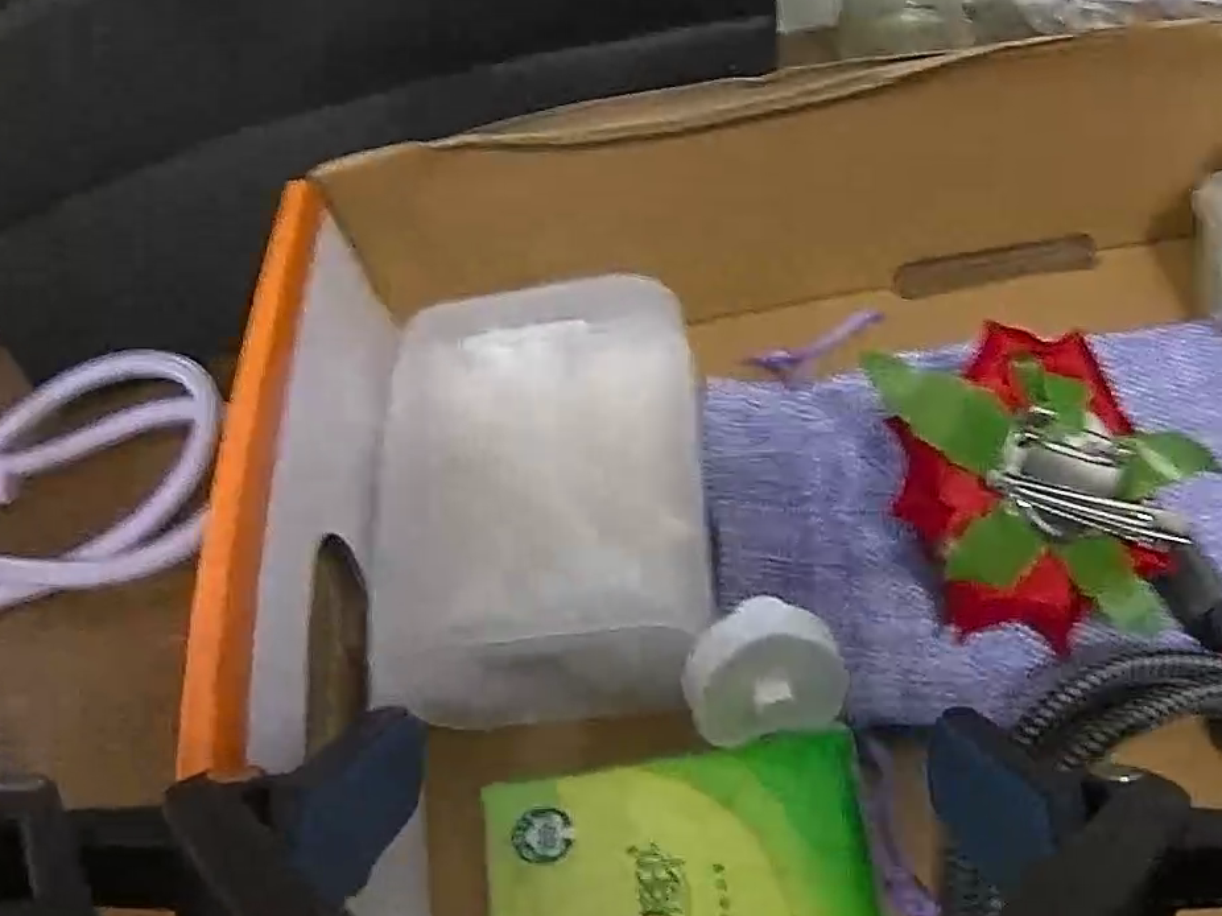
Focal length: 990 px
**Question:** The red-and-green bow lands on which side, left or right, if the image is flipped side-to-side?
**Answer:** left

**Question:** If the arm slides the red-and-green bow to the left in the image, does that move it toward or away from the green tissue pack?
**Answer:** toward

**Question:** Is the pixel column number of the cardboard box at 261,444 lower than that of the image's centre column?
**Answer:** yes

